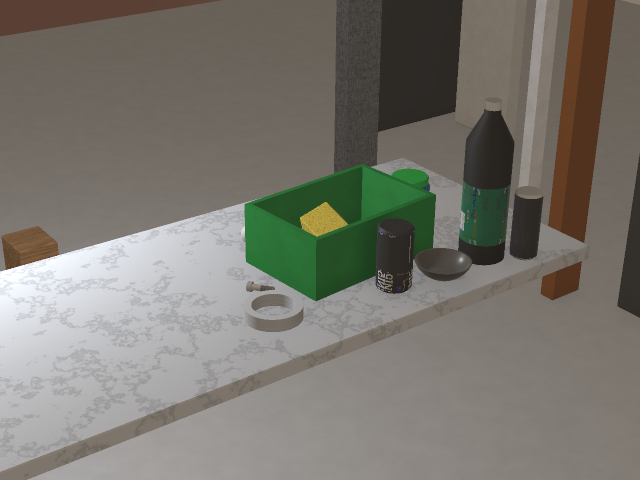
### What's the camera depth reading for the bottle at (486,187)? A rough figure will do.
Somewhere near 2.0 metres.

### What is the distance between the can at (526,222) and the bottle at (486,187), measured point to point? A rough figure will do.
0.1 metres

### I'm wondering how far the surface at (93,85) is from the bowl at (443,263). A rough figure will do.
Estimated: 3.7 metres.

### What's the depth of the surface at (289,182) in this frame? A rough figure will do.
The surface at (289,182) sits about 4.3 metres away.

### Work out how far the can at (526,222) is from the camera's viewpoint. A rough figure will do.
Somewhere near 2.0 metres.

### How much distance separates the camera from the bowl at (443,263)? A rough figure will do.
I'd estimate 2.0 metres.

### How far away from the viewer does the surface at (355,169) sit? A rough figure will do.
Somewhere near 2.2 metres.

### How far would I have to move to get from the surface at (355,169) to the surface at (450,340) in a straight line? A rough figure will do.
Roughly 1.2 metres.

